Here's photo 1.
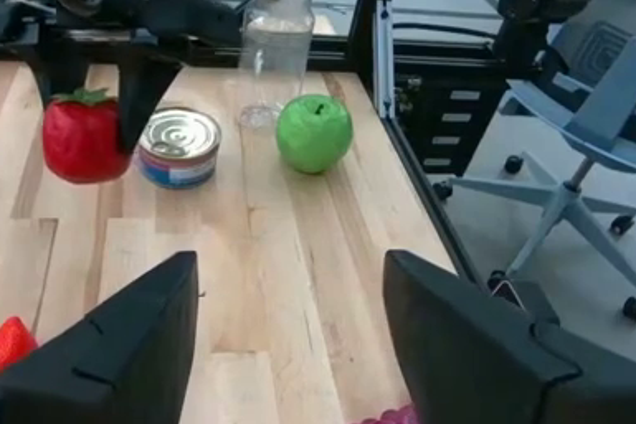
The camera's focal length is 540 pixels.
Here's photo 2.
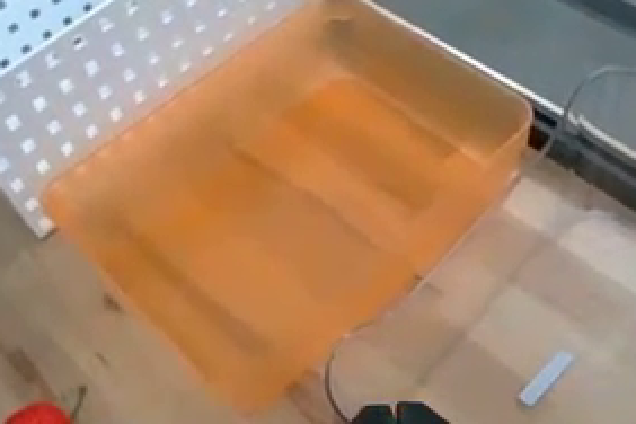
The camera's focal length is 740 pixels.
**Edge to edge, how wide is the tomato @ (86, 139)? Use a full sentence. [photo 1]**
To grasp the tomato @ (86, 139), the gripper must open about 49 mm.

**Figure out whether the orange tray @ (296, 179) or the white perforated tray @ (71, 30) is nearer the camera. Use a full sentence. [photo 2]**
Comparing the white perforated tray @ (71, 30) and the orange tray @ (296, 179), the smaller distance from the camera belongs to the white perforated tray.

